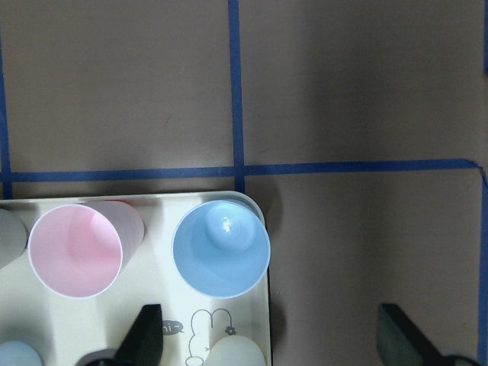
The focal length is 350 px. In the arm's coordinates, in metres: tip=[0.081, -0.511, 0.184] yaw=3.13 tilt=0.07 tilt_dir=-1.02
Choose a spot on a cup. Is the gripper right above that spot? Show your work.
Cup: at (80, 245)
Where the gripper would land: (269, 250)
Offset right in the image ~ -0.175 m
Offset up in the image ~ -0.005 m
Image right, in the arm's axes = (cos(yaw), sin(yaw)) = (cos(3.13), sin(3.13)) = (-1.000, 0.012)
Image up, in the arm's axes = (-sin(yaw), cos(yaw)) = (-0.012, -1.000)
Move = offset right * image right + offset up * image up = -0.175 * (-1.000, 0.012) + (-0.005) * (-0.012, -1.000) = (0.175, 0.003) m
New position = tip + move = (0.081, -0.511) + (0.175, 0.003) = (0.256, -0.508) m
Distance to move = sqrt(0.175**2 + 0.003**2) = 0.175 m
Lined up (within 0.02 m)? 0.175 >= 0.02, so no
